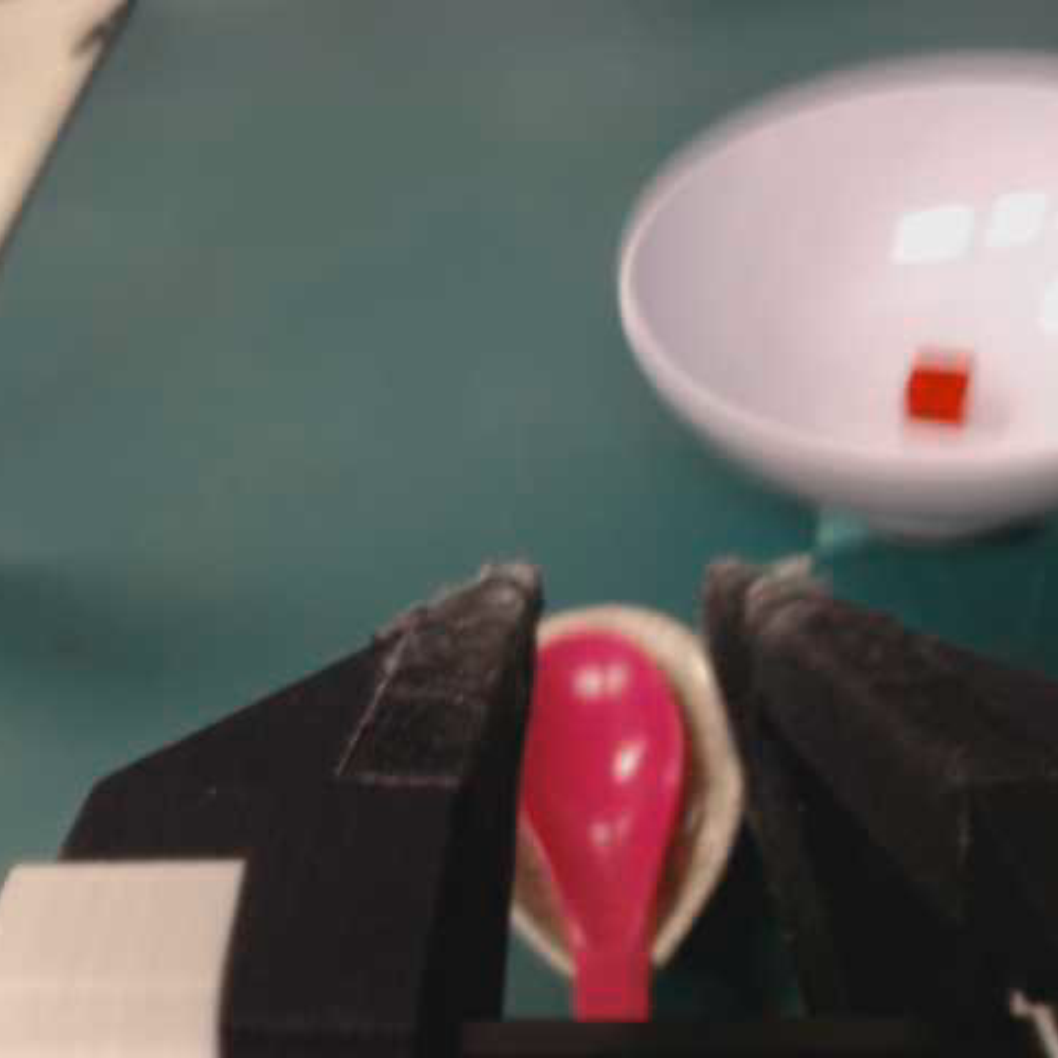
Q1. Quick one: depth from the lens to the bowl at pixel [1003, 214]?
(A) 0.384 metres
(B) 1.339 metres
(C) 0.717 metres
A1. A

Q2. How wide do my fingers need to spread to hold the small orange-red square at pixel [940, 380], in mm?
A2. 14 millimetres

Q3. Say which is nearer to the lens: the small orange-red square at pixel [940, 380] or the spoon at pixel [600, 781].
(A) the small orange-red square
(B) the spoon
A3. B

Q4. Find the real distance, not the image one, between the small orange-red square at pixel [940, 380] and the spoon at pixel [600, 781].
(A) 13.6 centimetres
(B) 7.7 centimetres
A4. A

